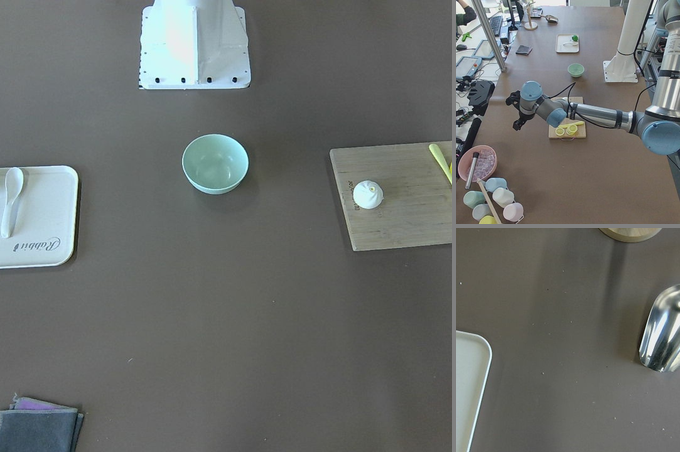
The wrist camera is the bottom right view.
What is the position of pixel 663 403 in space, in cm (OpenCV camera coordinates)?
(15.8, 10.5, 40.1)

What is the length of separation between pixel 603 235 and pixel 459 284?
269 mm

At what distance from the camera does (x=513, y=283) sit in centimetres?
43.3

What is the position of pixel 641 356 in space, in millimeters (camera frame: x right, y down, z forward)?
(120, 26, 396)

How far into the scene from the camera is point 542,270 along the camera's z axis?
43.7 cm

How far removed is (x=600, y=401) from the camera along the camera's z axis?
15.83 inches

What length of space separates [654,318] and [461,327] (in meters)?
0.32

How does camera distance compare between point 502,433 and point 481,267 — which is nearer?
point 502,433

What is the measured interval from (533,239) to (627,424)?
0.36 meters

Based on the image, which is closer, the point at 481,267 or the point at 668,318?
the point at 668,318

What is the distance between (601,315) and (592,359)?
3.09 inches

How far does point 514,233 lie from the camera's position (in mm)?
447

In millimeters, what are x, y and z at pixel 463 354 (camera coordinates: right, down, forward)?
(-170, 24, 411)

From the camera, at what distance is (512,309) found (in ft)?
1.40

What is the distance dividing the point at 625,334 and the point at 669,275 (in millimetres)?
139

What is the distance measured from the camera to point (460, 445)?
0.39 m

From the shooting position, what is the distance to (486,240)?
445 mm

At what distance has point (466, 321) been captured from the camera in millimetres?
423

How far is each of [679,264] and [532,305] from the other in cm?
27.5

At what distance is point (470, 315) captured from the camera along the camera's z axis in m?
0.42

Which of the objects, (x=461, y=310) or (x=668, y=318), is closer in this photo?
(x=668, y=318)
